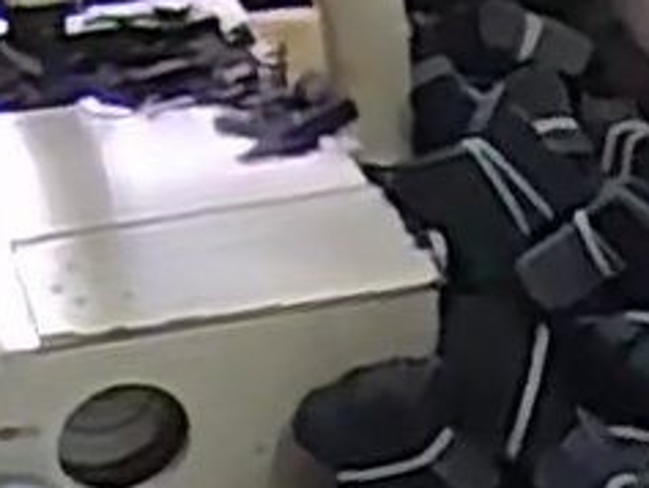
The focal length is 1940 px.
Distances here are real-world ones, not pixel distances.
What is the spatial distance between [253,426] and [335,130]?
175 mm

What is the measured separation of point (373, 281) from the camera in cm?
84.1

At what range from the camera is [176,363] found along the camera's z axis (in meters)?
0.82

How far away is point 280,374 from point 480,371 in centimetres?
8.4

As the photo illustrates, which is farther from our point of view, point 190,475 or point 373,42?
point 373,42

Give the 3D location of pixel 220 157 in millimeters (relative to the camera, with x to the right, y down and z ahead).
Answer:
(-51, -42, 940)

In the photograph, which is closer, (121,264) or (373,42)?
(121,264)

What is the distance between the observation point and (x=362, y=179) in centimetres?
91.5

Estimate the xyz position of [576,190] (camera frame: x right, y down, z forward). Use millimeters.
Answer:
(120, -26, 937)

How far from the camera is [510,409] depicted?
2.708 feet

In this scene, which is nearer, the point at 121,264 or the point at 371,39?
the point at 121,264

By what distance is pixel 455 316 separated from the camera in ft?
2.77

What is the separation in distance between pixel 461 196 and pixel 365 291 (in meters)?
0.08

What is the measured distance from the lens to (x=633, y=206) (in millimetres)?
876

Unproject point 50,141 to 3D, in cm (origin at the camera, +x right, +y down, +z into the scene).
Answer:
(-13.8, -5.1, 96.6)

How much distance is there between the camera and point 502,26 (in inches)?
40.64

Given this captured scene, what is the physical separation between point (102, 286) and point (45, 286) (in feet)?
0.08

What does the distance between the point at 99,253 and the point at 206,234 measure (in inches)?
1.92

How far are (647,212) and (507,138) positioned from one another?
0.07 metres

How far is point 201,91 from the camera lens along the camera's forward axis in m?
0.98

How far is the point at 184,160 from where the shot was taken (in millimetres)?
945
